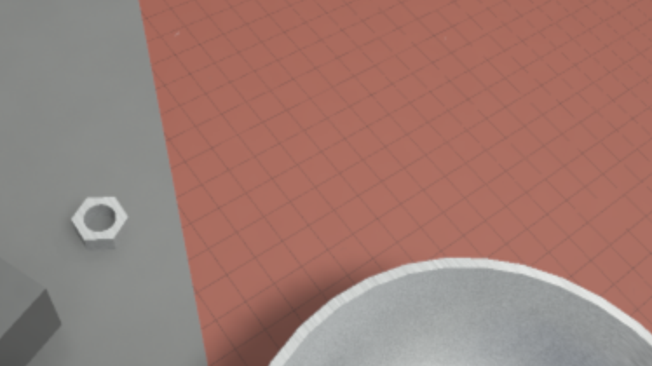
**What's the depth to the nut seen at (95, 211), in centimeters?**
25.1

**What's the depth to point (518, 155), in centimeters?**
29.7

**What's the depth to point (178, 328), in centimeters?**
23.9

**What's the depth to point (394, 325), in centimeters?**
22.5

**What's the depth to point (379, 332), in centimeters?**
22.3

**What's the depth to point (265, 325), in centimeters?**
24.4

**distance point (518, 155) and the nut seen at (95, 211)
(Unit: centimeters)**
16.8

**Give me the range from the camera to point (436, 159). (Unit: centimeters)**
29.0

